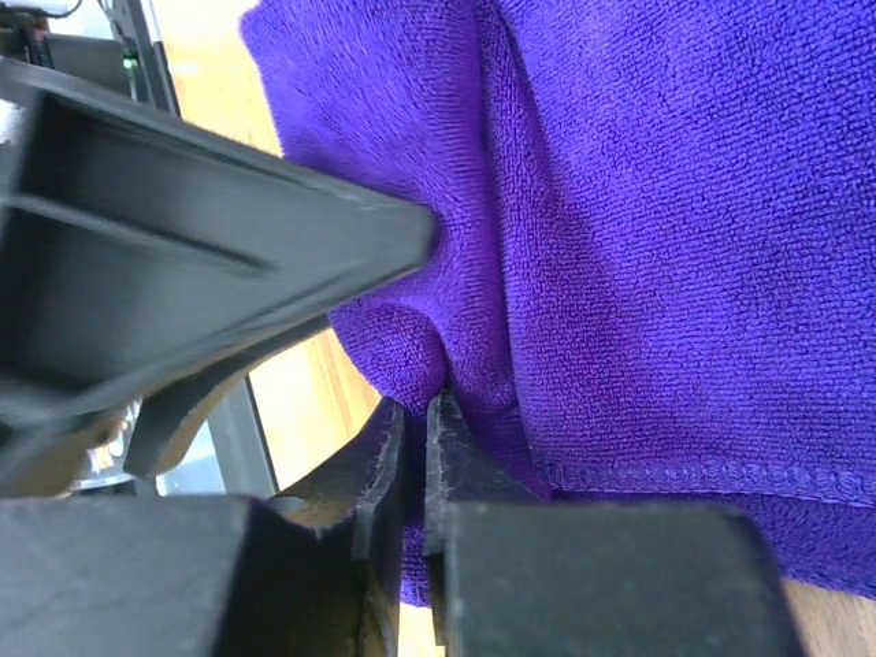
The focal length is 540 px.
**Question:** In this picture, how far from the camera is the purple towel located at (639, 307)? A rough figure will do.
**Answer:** 5 inches

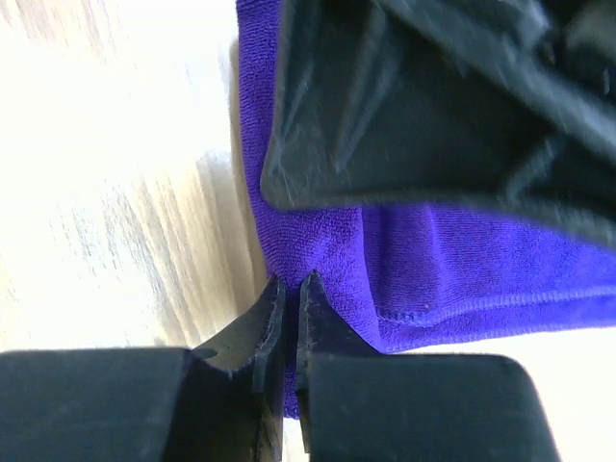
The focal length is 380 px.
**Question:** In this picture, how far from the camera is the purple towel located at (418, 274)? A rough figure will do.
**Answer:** 6 inches

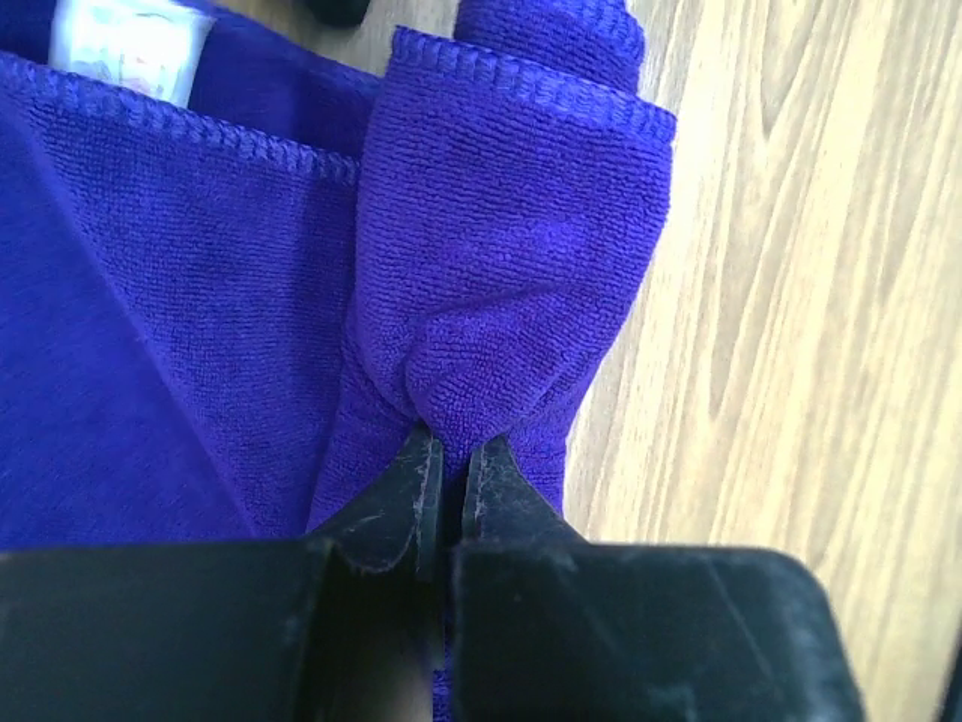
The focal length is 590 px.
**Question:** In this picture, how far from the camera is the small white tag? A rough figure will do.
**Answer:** 5 inches

